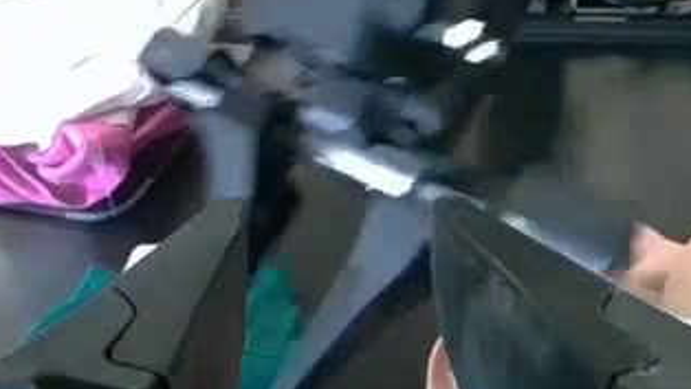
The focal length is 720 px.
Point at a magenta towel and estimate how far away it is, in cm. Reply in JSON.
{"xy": [69, 176], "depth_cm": 42.2}
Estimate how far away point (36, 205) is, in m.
0.444
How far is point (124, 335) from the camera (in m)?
0.064
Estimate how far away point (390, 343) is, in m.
0.319
